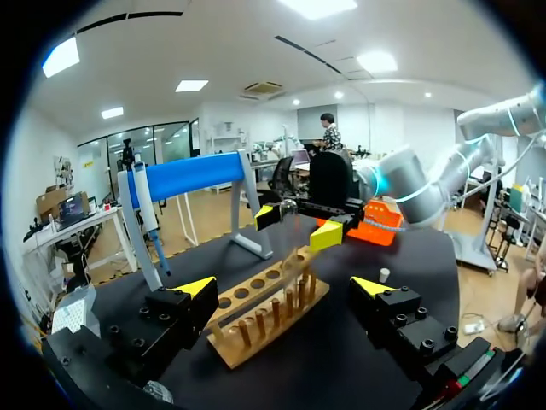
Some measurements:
1. Has pixel 199,196 got more than 290 centimeters of space between it and the camera? True or false?
true
2. Give me the depth of pixel 386,257.
approx. 42.3 centimeters
3. Is pixel 275,278 in front of pixel 430,159, as seen from the camera? True or false?
true
4. Find the depth of pixel 244,90.
approx. 359.8 centimeters
